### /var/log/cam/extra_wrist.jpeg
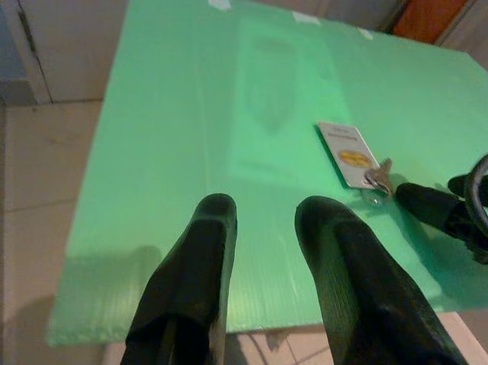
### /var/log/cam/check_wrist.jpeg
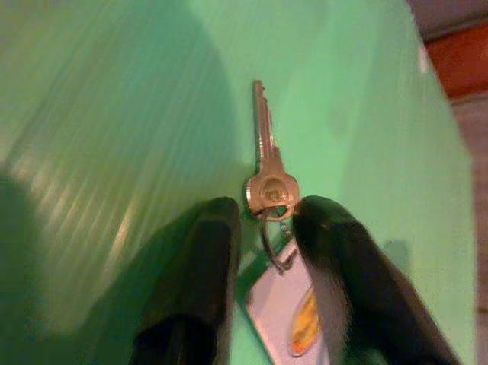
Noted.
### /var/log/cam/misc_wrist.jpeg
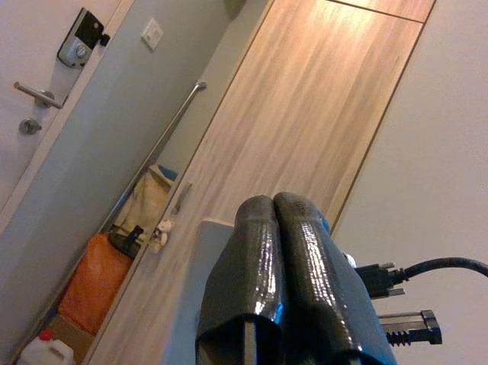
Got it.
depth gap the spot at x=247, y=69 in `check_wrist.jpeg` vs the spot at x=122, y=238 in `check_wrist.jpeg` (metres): 0.043
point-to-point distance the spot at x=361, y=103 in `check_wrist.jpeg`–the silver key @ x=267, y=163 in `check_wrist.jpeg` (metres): 0.118
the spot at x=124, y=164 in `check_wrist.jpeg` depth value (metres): 0.085
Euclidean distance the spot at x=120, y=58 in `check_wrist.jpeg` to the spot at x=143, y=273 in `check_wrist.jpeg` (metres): 0.062
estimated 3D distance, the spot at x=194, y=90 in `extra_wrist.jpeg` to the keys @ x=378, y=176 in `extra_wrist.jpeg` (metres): 0.184
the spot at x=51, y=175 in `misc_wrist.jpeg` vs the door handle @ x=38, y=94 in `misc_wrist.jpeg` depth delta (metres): 0.140
